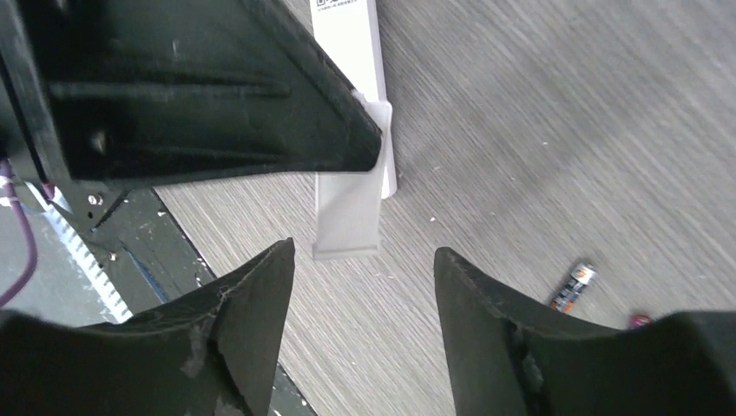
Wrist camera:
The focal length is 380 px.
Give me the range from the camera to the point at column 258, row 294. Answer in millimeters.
The depth is 103 millimeters.
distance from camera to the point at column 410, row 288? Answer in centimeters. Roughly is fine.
Roughly 25 centimeters from the viewpoint.
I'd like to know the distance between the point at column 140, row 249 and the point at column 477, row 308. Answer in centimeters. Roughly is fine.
~33 centimeters
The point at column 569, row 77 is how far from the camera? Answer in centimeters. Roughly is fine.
I'd say 20 centimeters.
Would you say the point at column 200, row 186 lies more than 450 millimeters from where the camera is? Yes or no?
No.
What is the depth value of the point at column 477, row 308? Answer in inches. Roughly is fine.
Looks like 4 inches.
